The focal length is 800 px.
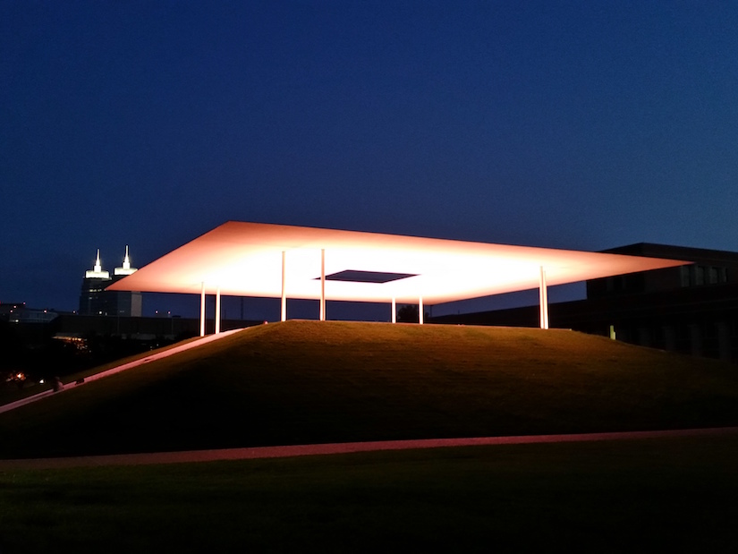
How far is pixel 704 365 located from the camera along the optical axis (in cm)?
2889

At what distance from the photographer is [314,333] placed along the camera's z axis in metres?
25.6

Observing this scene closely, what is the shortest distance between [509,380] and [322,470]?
12510 millimetres

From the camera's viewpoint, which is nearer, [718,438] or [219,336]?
[718,438]

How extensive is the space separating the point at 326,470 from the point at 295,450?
374cm

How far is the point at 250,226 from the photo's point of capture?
22651 millimetres

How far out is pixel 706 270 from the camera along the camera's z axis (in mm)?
69481

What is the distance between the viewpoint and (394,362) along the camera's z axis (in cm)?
2383

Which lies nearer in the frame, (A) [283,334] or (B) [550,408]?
(B) [550,408]

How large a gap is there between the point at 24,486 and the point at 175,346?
22.8 m

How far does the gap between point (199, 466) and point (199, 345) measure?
51.2 feet

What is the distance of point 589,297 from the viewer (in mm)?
71264

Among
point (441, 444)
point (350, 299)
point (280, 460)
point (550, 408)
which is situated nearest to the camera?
point (280, 460)

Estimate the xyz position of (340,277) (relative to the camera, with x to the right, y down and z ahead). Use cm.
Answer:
(-131, 0, 3661)

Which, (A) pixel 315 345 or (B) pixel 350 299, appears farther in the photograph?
(B) pixel 350 299

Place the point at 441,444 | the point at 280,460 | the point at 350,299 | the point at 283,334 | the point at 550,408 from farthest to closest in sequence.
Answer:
the point at 350,299 > the point at 283,334 > the point at 550,408 > the point at 441,444 > the point at 280,460

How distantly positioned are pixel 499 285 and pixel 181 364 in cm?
2082

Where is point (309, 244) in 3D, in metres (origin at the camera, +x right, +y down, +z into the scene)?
(-1.92, -1.05, 26.08)

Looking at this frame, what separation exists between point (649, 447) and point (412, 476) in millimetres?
6443

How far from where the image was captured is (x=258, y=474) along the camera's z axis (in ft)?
37.5

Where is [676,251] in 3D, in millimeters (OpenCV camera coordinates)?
(26577, -2241, 69817)

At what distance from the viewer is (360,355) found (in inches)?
946

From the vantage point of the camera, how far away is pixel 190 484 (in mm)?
10191
